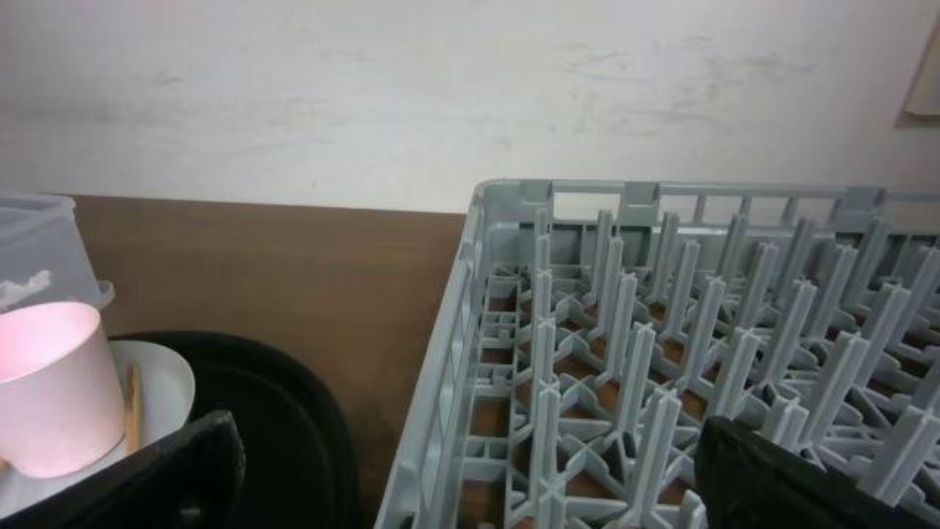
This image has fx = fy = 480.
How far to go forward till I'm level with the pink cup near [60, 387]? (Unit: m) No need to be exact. 0.13 meters
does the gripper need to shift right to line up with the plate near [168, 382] No
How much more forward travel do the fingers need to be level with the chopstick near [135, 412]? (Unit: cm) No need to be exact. 17 centimeters
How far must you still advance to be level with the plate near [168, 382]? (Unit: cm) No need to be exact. 20 centimeters
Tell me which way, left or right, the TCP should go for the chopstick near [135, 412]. Left
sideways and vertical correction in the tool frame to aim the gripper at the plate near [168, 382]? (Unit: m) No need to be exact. Left by 0.22 meters, down by 0.15 meters
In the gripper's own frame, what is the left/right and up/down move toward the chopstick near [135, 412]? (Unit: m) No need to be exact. Left by 0.22 meters, down by 0.15 meters
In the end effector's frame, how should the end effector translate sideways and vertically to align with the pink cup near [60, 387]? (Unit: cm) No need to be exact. Left by 22 centimeters, down by 9 centimeters
